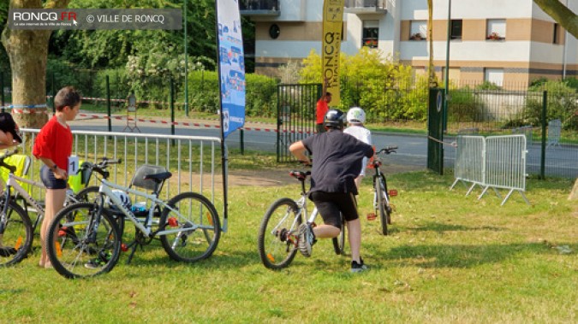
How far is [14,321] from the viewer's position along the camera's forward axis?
6.50 meters

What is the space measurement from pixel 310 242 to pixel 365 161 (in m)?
2.39

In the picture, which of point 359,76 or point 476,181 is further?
point 359,76

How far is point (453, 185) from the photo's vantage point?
1474cm

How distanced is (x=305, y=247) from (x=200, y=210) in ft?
4.45

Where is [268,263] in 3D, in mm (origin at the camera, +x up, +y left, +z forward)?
(-991, 200, 8195)

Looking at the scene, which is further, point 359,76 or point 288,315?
point 359,76

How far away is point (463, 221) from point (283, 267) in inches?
159

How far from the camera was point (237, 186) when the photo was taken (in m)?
15.2

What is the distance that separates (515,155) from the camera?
13.2 metres

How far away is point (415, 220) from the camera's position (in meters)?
11.6

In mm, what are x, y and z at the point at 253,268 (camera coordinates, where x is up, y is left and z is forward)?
(-1058, 356, 8328)

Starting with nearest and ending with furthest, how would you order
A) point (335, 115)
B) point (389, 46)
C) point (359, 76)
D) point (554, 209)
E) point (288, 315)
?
1. point (288, 315)
2. point (335, 115)
3. point (554, 209)
4. point (359, 76)
5. point (389, 46)

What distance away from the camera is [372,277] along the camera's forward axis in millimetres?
7984

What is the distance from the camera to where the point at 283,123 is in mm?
19984

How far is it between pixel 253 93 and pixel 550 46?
1586 centimetres

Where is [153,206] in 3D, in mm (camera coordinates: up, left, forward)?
(-444, 1349, 8398)

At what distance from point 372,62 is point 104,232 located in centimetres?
3000

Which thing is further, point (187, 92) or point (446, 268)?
point (187, 92)

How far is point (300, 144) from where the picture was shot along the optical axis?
832cm

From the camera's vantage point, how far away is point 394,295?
738 cm

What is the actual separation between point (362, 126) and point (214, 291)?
3394mm

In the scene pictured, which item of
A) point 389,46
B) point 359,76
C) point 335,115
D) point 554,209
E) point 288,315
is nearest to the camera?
point 288,315
